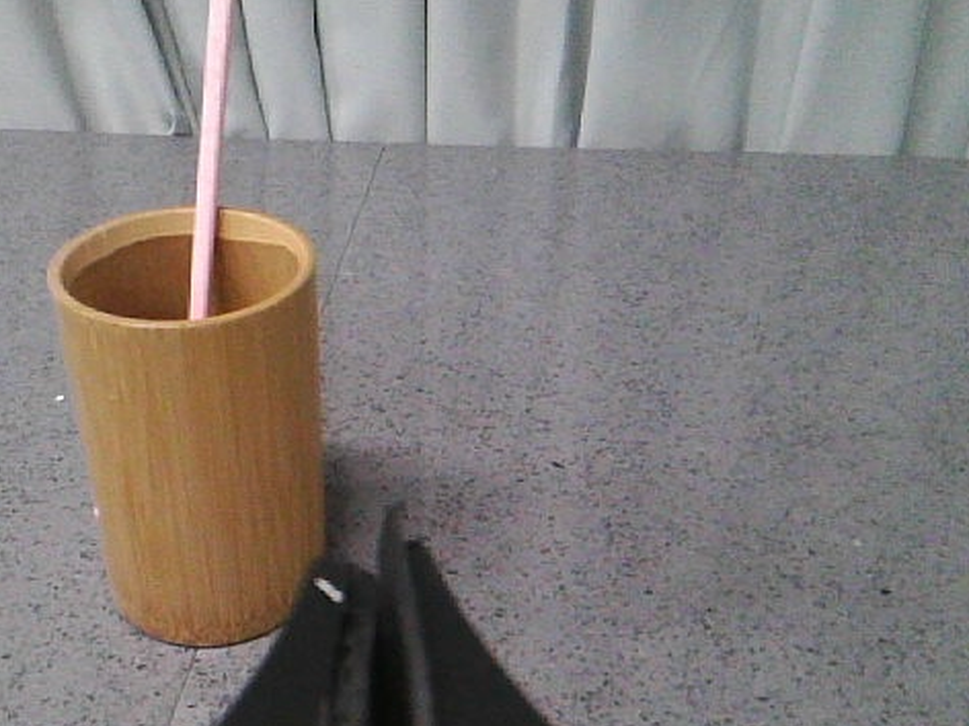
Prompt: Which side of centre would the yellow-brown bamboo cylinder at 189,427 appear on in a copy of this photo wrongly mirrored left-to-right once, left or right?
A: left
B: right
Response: B

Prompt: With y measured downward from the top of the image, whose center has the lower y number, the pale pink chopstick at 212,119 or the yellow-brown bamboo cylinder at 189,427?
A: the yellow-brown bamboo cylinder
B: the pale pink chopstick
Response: B

